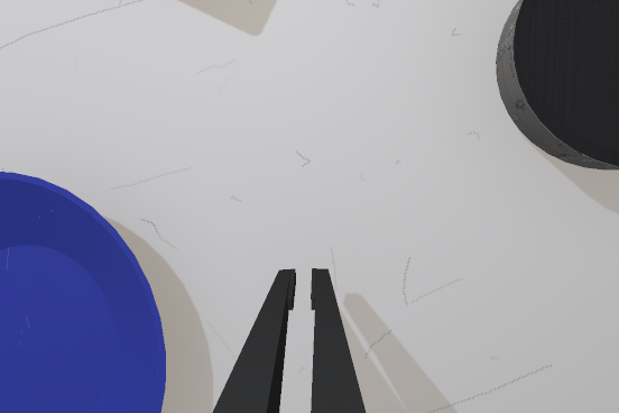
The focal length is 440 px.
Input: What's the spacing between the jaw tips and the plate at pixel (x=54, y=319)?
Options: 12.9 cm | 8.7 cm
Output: 12.9 cm
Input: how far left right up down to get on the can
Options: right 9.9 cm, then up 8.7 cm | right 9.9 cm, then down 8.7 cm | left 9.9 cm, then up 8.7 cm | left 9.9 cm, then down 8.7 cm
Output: right 9.9 cm, then up 8.7 cm
